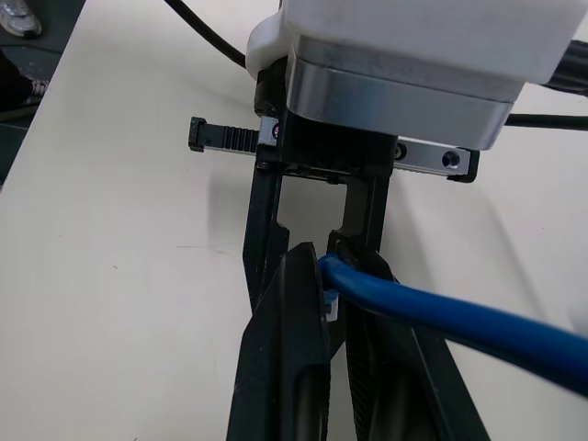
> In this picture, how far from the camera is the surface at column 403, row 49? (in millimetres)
63 mm.
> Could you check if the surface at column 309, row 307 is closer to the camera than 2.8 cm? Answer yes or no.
No.
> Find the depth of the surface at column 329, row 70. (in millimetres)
69 mm.
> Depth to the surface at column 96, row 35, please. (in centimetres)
21.9 cm.
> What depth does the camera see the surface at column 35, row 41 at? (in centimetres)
100.7 cm.
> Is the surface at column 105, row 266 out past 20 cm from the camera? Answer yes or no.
No.
